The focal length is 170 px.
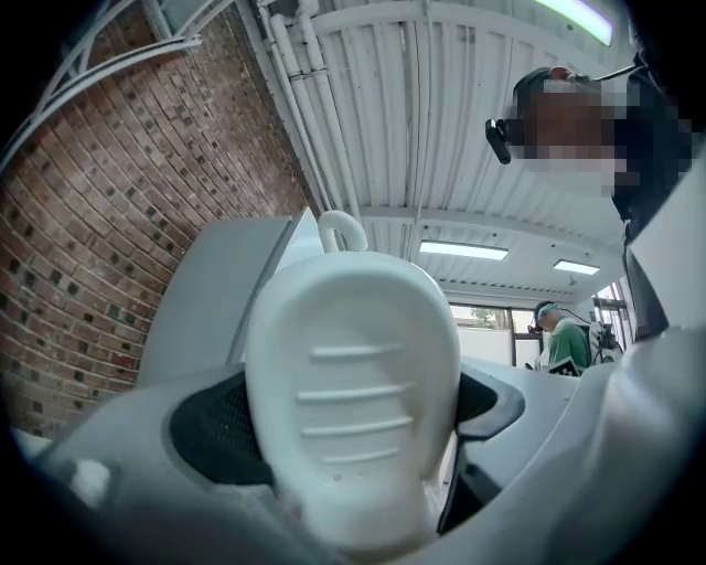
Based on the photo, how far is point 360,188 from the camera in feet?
5.85

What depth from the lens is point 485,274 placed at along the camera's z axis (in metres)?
2.60

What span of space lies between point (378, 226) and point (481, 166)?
1438 millimetres

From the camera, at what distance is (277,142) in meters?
0.98

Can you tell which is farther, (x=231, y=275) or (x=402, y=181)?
(x=402, y=181)

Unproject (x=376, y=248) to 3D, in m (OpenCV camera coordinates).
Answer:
(0.413, -0.464, 2.736)

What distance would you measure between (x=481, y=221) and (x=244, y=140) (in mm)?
2299

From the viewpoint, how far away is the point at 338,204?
62.63 inches

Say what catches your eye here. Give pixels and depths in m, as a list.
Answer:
- soap dish (353, 419): 0.076 m

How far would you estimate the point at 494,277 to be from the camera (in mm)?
2597

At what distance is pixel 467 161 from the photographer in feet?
3.92

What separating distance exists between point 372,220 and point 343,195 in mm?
441

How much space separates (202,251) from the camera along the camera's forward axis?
1.624 ft

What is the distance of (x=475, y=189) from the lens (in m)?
1.40

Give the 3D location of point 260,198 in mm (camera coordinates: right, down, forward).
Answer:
(-604, -521, 966)

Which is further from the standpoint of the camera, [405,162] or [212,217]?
[405,162]

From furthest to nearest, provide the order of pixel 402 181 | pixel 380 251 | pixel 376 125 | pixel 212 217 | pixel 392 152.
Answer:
pixel 380 251 > pixel 402 181 > pixel 392 152 > pixel 376 125 > pixel 212 217

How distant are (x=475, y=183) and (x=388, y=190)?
94.4 centimetres
